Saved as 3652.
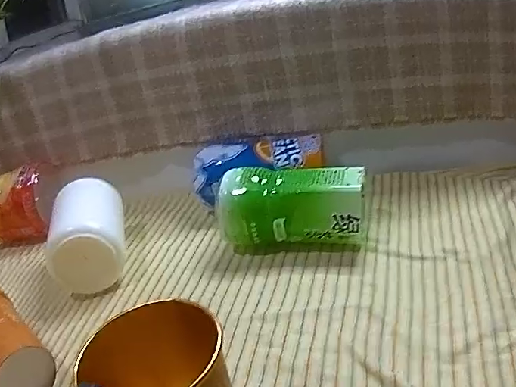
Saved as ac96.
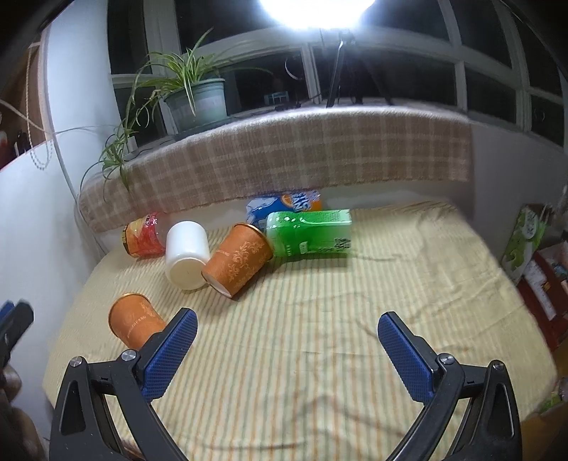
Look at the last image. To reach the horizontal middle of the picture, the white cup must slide right.
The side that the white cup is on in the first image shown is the left.
